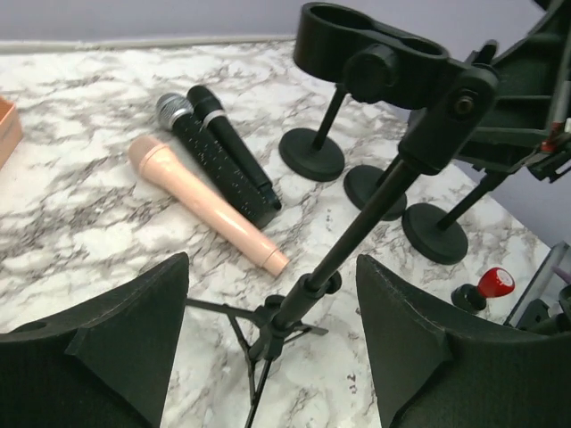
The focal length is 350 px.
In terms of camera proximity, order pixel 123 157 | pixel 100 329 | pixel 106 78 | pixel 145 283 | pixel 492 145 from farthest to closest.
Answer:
1. pixel 106 78
2. pixel 123 157
3. pixel 492 145
4. pixel 145 283
5. pixel 100 329

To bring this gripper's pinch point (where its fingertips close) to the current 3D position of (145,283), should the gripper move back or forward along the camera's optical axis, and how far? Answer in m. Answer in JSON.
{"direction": "back", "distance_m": 0.041}

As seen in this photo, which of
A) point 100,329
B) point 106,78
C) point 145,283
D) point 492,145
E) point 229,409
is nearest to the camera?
point 100,329

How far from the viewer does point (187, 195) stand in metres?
0.405

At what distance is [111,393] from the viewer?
83mm

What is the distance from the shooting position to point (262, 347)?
0.991 feet

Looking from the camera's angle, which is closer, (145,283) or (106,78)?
(145,283)

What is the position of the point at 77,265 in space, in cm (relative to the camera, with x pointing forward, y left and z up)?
(34.2, 20.8, -4.6)

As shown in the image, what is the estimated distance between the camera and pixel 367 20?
0.440 ft

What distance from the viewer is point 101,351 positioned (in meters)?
0.079

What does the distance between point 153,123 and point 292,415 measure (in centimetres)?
41.6

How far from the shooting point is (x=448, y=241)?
535 millimetres

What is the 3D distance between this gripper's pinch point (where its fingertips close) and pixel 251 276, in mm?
258

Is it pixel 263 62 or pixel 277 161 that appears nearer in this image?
pixel 277 161

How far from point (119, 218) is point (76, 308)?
0.329 metres

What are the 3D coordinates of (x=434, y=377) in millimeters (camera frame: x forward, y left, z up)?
(70, -29, -32)

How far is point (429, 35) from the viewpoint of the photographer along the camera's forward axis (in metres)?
0.709

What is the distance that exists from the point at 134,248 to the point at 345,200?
12.14 inches

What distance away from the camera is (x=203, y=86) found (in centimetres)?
52.5

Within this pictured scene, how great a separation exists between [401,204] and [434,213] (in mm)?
62

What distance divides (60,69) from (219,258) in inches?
15.04

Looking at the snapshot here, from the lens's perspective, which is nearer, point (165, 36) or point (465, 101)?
point (465, 101)

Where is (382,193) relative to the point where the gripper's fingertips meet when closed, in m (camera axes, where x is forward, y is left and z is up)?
(0.011, -0.050, 0.030)

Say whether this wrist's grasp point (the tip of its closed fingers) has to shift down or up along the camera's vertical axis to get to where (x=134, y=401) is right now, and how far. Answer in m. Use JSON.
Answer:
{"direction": "down", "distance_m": 0.032}

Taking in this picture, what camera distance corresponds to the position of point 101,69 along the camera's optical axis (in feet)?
1.758

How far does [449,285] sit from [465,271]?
52mm

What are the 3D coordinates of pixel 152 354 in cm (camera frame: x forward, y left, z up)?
(10.8, 4.2, -4.2)
